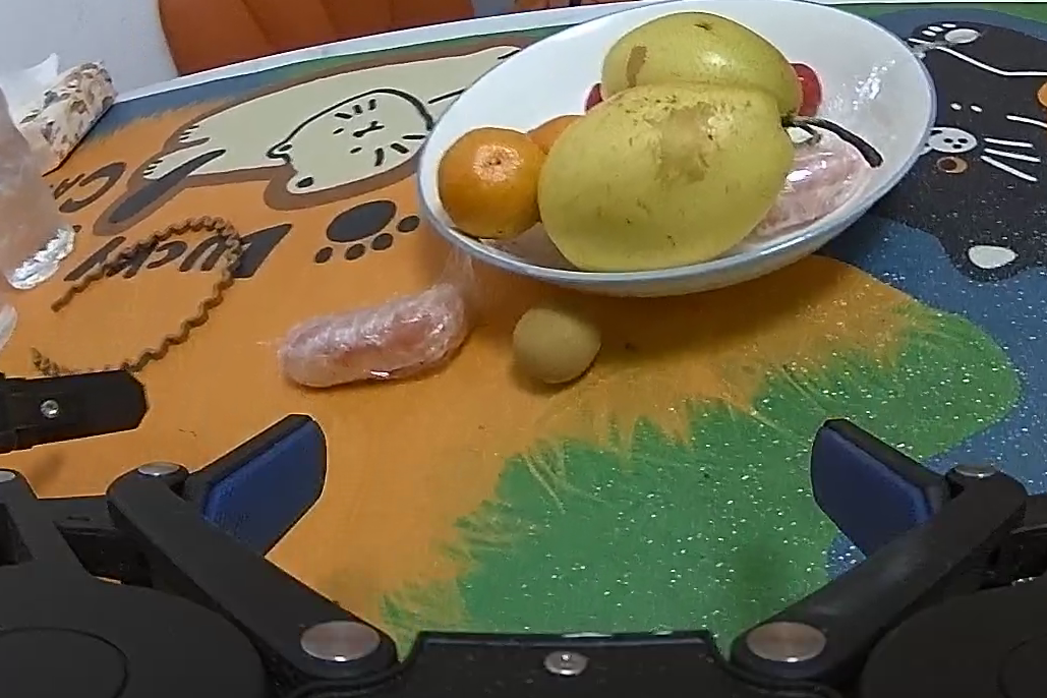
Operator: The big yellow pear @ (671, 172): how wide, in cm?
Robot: 5 cm.
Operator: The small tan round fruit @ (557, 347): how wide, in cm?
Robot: 3 cm.
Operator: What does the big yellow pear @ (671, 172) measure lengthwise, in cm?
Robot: 8 cm.
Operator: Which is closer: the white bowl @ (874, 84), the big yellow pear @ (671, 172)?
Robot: The big yellow pear.
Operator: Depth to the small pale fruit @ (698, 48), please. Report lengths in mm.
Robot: 275 mm.
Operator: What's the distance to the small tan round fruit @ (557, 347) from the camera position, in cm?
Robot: 24 cm.
